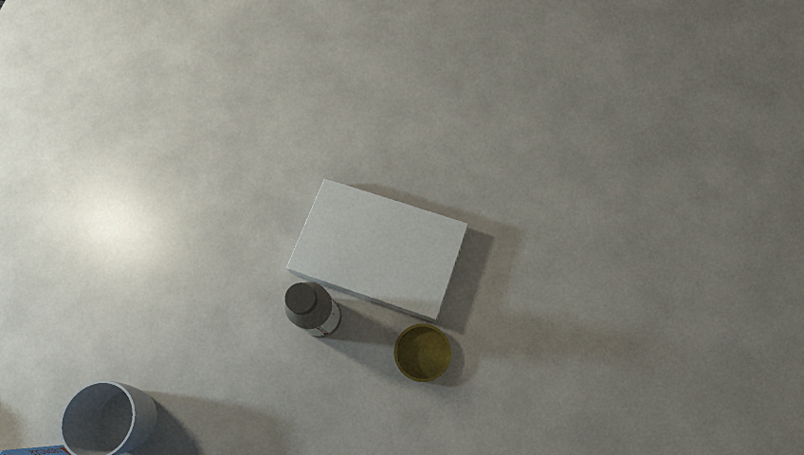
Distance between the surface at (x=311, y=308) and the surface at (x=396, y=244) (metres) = 0.150 m
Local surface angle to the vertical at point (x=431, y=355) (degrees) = 90°
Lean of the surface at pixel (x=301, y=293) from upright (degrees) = 90°
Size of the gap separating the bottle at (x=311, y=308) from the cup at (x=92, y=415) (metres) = 0.179 m
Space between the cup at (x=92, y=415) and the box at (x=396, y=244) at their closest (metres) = 0.204 m
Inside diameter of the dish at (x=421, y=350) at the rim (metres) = 0.058 m
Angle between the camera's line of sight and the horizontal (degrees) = 71°
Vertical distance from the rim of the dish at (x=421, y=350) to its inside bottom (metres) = 0.009 m
